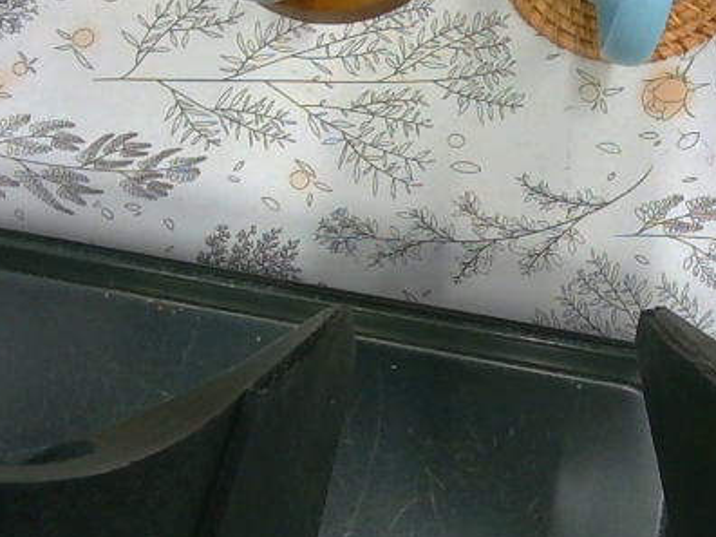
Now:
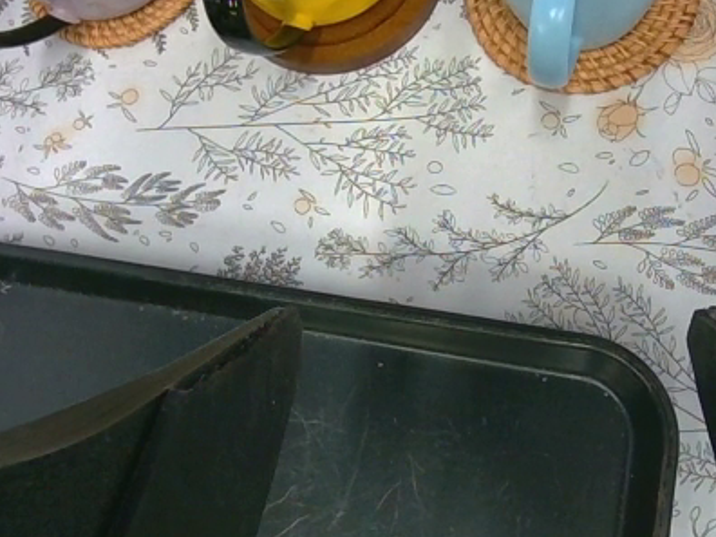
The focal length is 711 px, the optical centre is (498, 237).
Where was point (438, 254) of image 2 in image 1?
[460, 241]
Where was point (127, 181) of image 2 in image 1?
[83, 142]
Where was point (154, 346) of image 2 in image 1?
[123, 340]
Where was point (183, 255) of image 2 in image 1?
[156, 234]
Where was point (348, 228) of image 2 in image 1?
[354, 208]
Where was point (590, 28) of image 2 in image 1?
out of view
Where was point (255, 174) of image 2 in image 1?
[242, 140]
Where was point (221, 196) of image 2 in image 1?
[201, 164]
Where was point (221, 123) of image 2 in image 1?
[199, 76]
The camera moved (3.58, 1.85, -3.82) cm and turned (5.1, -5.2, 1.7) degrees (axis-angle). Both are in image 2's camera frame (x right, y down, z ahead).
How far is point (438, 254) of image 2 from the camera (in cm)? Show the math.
Match in image 1: (460, 241)
Lens distortion: small
Corrected for the turn = (460, 241) rotated by (-5.1, 5.2, -1.7) degrees = (526, 305)
Disparity in x = 526 − 438 = 88 px
Pixels from centre = 526 − 498 = 28 px
Depth = (focal length × move right − pixels from centre × move ahead) / disparity = (711 × 3.58 − 28 × (-3.82)) / 88 = (2545.38 − (-106.96)) / 88 = 2652.34 / 88 = 30.1 cm
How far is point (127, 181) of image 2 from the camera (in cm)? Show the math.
Match in image 1: (83, 142)
Lens distortion: small
Corrected for the turn = (83, 142) rotated by (-5.1, 5.2, -1.7) degrees = (166, 220)
Disparity in x = 166 − 127 = 39 px
Pixels from centre = 166 − 498 = -332 px
Depth = (focal length × move right − pixels from centre × move ahead) / disparity = (711 × 3.58 − (-332) × (-3.82)) / 39 = (2545.38 − 1268.24) / 39 = 1277.14 / 39 = 32.7 cm
